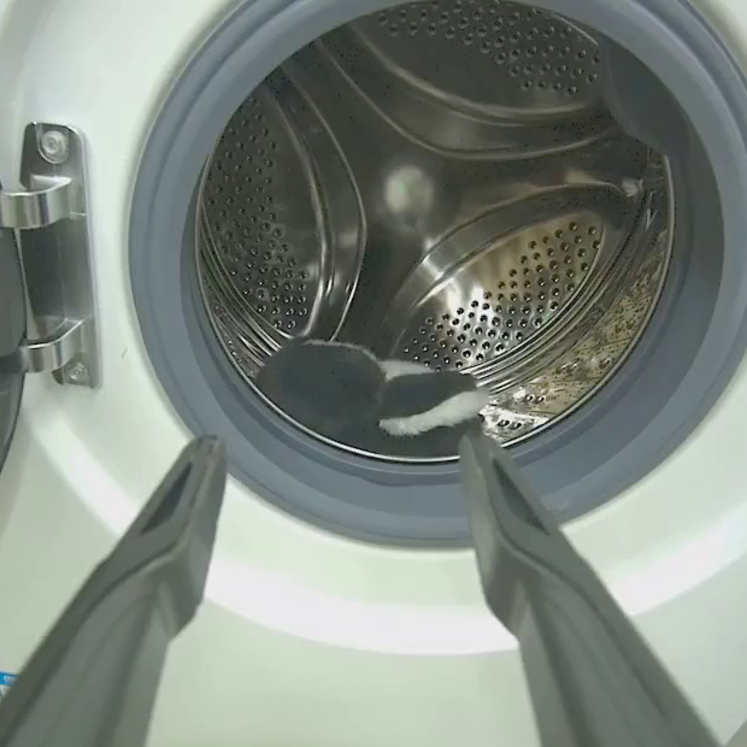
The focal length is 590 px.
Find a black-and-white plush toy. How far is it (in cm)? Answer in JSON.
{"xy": [399, 407], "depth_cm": 48.3}
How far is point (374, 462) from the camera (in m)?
0.459
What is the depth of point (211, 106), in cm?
27.7
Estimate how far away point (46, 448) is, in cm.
35.9
